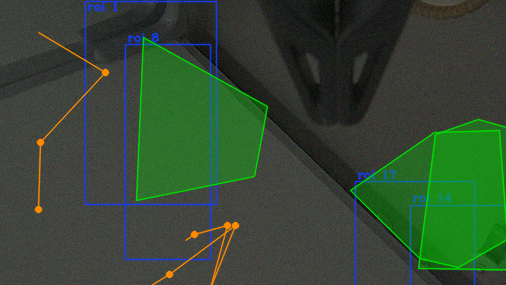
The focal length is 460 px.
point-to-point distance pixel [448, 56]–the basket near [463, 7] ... 8.5 inches.
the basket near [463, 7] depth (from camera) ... 13.8 inches.
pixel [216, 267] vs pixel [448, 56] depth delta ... 4.8 inches.
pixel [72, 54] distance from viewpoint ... 36.5 inches.
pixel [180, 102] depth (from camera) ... 34.3 inches.
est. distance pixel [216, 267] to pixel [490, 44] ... 18.8 inches.
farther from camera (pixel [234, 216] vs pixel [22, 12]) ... Pixel [22, 12].
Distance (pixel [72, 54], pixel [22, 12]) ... 6.2 inches.
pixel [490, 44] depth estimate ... 19.6 inches.
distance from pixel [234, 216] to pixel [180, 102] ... 10.1 inches.
